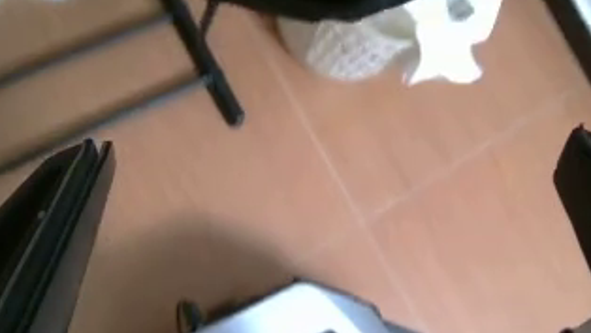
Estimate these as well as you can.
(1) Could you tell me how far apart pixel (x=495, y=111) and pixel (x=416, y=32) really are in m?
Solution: 0.55 meters
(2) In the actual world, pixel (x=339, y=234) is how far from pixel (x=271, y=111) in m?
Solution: 0.32 meters
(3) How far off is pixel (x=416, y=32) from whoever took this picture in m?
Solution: 1.18 meters
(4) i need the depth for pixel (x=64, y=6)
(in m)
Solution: 1.36 meters
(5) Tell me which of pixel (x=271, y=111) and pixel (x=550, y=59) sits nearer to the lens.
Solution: pixel (x=271, y=111)
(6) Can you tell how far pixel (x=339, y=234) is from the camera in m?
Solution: 1.42 meters
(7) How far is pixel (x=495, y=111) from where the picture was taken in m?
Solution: 1.63 meters
